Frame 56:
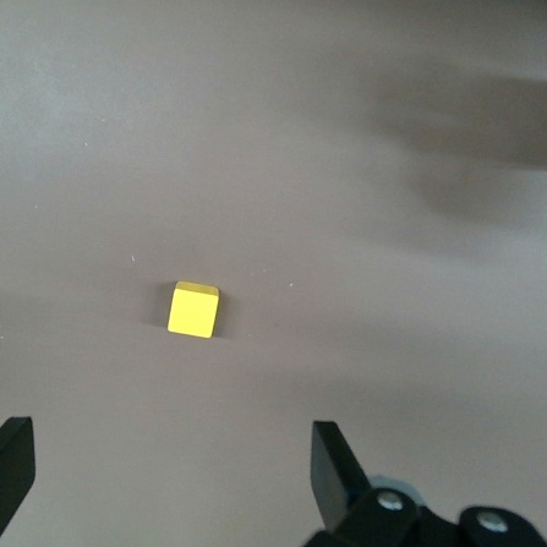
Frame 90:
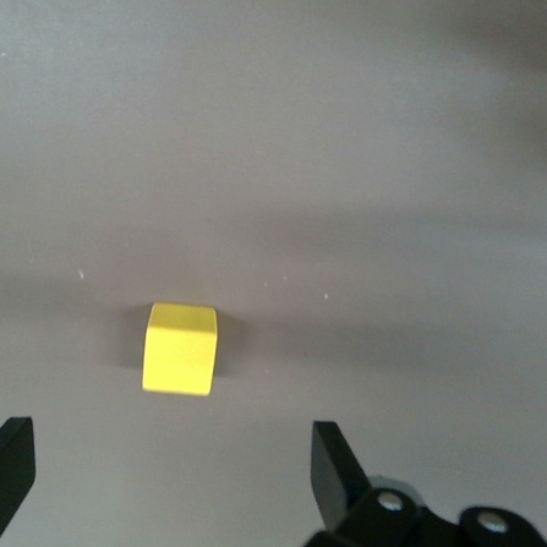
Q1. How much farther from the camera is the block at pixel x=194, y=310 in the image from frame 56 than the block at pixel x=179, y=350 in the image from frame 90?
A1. 19.4 centimeters

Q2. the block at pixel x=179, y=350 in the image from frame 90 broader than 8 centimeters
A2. No

